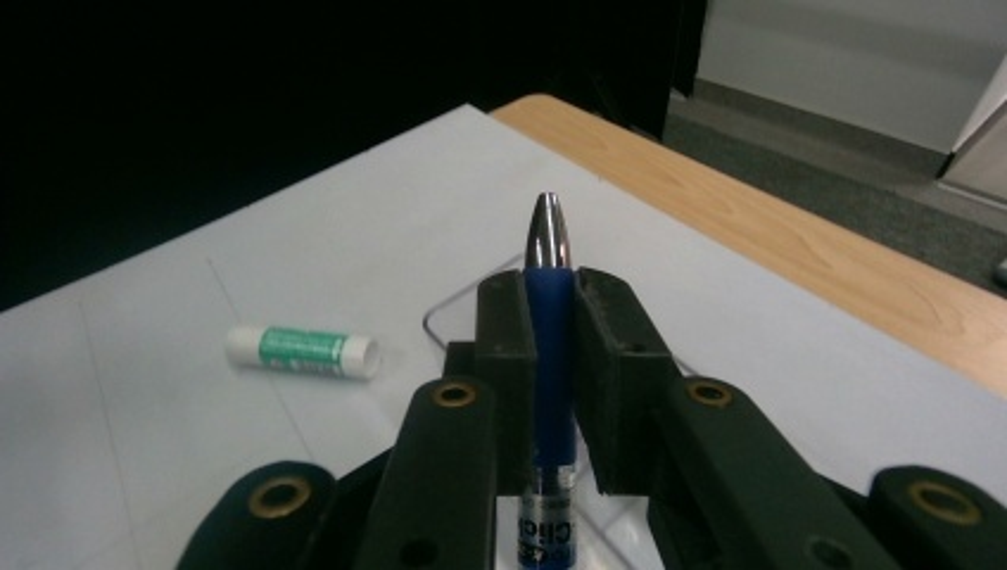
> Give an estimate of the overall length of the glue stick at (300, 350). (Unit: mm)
Best guess, 98 mm.
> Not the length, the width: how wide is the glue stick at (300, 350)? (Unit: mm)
My estimate is 25 mm.
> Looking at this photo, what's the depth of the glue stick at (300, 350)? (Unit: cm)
The glue stick at (300, 350) sits about 31.4 cm away.
